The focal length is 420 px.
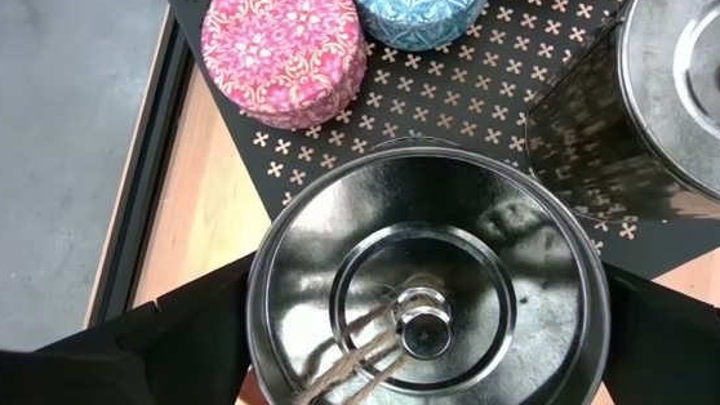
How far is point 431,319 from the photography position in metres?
0.08

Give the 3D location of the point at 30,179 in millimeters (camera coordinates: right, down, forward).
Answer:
(-991, -68, 1287)

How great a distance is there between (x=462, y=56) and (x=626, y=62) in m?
0.10

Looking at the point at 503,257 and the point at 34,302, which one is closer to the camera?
the point at 503,257

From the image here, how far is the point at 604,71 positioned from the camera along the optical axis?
0.348 ft

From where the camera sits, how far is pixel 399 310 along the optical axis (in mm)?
84

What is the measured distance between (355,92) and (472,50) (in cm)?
6.0

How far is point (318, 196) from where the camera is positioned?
0.284 feet

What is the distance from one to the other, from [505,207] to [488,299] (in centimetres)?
2.0

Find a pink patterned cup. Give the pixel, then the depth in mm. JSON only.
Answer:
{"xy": [284, 40], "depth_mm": 158}

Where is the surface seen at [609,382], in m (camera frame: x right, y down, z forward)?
(0.053, 0.038, 0.086)

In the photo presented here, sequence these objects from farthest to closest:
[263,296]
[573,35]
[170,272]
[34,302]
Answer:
[34,302]
[170,272]
[573,35]
[263,296]

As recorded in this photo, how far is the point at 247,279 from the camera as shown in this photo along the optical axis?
0.09 m

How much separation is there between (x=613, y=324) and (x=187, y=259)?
320mm

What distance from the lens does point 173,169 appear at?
34.6 centimetres

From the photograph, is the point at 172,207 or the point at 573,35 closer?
the point at 573,35

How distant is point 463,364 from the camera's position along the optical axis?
8.7cm

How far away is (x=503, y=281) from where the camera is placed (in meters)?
0.09
